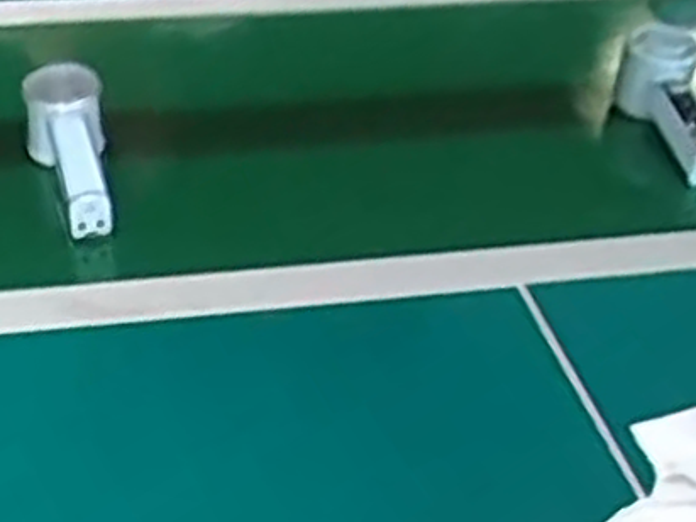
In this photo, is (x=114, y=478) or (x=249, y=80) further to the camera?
(x=249, y=80)

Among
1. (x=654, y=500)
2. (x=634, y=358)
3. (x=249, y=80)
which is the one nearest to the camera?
(x=654, y=500)

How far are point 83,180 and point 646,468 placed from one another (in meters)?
0.40

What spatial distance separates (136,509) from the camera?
0.72 metres

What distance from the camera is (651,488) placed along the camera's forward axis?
624 mm

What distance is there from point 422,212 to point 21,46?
57.4 centimetres

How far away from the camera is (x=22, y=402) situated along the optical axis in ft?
2.35

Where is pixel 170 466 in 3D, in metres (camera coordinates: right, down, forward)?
(-0.114, 0.132, 0.736)

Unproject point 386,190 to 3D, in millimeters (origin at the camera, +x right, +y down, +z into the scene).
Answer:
(50, -91, 1502)

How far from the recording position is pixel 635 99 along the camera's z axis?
0.96 metres

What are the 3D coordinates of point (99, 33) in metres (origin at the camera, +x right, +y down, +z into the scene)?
(-0.362, -0.331, 1.653)

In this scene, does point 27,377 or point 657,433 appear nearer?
point 657,433

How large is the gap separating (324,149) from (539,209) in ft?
1.27

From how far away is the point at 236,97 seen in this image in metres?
1.61

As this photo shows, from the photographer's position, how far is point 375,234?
5.112 ft

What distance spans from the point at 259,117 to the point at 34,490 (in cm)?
95.2

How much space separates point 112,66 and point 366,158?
447mm

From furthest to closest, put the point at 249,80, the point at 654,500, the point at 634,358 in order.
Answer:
the point at 249,80 → the point at 634,358 → the point at 654,500

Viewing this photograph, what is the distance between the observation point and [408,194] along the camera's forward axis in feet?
4.82

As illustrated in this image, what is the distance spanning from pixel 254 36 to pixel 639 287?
0.82m

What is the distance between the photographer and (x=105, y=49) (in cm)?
167.7

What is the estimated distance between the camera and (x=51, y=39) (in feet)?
4.87
